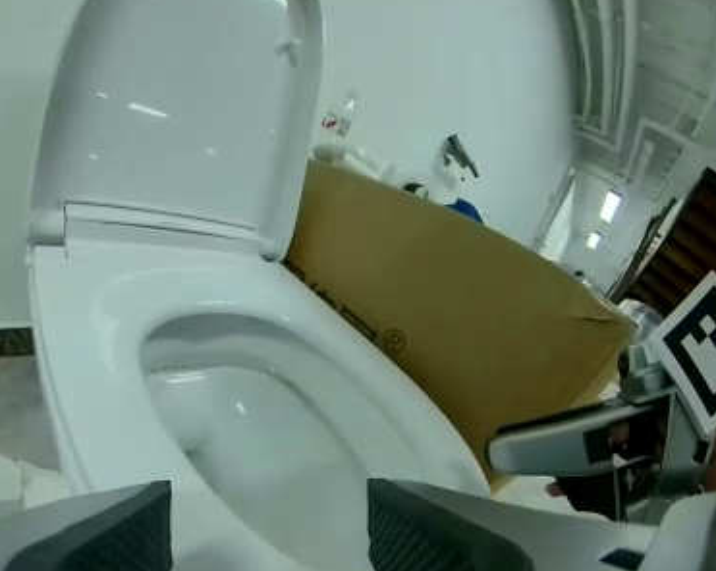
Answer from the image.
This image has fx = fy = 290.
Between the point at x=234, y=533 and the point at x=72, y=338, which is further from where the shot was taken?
The point at x=72, y=338, by depth.
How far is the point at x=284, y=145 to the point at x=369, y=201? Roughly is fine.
Looks like 17 cm.
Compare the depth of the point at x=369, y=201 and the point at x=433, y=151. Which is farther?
The point at x=433, y=151.
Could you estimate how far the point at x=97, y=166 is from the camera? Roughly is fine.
Close to 26 cm.
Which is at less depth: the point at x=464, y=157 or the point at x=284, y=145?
the point at x=284, y=145
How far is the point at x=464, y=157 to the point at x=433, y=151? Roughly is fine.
Roughly 19 cm.
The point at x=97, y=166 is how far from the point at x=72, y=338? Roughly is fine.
Estimated: 24 cm.
